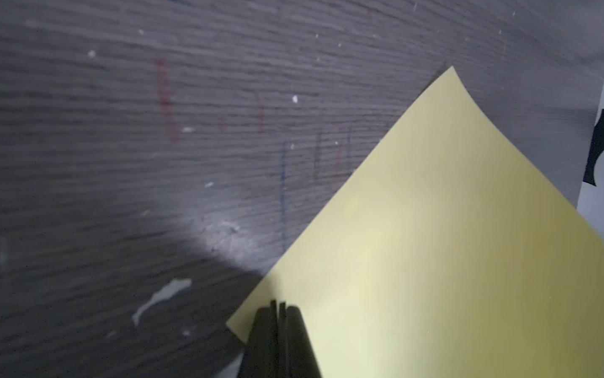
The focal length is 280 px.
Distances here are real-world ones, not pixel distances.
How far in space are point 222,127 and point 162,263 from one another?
37mm

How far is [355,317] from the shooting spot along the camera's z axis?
0.399 feet

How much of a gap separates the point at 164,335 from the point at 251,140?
0.184 feet

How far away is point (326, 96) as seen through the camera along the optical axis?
0.097 m

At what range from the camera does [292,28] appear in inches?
3.23

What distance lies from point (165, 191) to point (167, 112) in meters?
0.018

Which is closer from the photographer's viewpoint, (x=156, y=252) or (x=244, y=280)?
(x=156, y=252)

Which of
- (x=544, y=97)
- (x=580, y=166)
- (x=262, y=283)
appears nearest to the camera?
(x=262, y=283)

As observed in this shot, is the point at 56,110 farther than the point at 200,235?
No

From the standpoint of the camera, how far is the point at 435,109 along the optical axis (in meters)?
0.141

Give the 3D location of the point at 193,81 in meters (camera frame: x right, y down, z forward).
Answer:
(-0.028, -0.025, 0.067)

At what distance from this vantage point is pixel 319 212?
10.7 cm

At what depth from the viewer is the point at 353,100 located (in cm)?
10.6

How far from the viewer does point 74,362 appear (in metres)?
0.063

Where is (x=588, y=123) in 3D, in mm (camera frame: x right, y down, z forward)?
(389, -86, 427)

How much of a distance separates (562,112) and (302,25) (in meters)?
0.351

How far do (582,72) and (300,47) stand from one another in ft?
1.341

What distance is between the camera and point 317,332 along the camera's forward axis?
0.112m

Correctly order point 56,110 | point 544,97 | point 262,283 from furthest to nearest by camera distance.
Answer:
point 544,97
point 262,283
point 56,110

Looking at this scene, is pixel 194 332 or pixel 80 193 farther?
pixel 194 332

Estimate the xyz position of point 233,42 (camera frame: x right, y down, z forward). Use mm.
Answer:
(-19, -37, 71)

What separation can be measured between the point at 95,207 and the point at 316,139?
0.068 m

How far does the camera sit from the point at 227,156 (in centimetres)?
7.8
